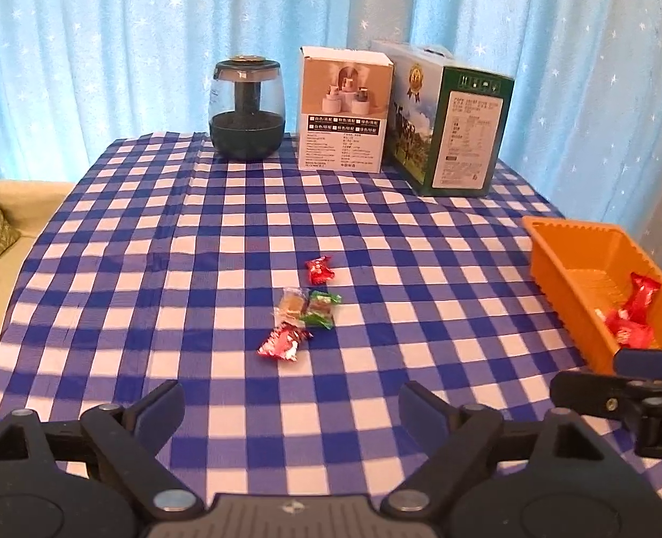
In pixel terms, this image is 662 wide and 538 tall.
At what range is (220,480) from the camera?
0.239 meters

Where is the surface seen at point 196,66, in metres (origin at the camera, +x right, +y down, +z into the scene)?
(-0.296, -0.468, 0.792)

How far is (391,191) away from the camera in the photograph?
22.66 inches

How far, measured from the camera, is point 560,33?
0.675 m

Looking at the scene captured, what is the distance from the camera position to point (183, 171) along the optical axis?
1.893 feet

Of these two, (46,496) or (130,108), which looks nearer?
(46,496)

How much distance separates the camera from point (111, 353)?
30.5 cm

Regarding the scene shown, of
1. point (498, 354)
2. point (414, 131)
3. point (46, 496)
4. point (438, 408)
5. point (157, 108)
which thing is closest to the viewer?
point (46, 496)

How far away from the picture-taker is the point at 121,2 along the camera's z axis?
0.680 metres

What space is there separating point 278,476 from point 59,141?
1.137m

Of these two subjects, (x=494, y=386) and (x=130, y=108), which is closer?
(x=494, y=386)

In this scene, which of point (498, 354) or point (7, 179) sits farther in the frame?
point (7, 179)

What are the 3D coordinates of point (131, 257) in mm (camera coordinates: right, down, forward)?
(-219, -14, 403)

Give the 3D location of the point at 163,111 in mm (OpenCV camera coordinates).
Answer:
(-406, -399, 876)

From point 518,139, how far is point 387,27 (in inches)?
17.02

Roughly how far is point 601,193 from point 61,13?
4.754ft

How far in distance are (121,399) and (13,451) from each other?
0.778 ft

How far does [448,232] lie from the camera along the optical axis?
1.675 ft

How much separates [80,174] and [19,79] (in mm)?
371

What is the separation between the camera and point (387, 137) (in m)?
0.668

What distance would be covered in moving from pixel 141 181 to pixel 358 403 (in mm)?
458

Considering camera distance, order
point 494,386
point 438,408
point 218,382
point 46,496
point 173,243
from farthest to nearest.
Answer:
point 173,243, point 494,386, point 218,382, point 438,408, point 46,496

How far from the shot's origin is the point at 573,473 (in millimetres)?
60
